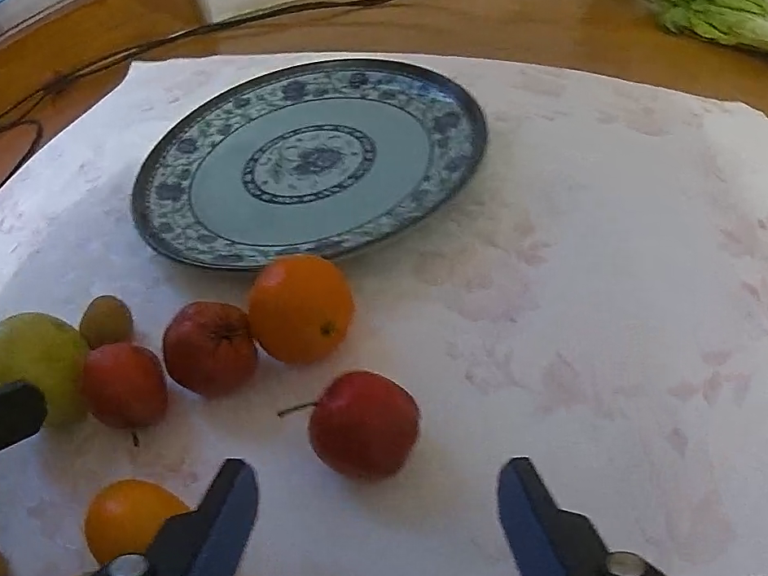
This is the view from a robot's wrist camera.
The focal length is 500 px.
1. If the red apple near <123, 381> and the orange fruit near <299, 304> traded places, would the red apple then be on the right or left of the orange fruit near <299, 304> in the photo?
right
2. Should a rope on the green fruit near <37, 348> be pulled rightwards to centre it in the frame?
yes
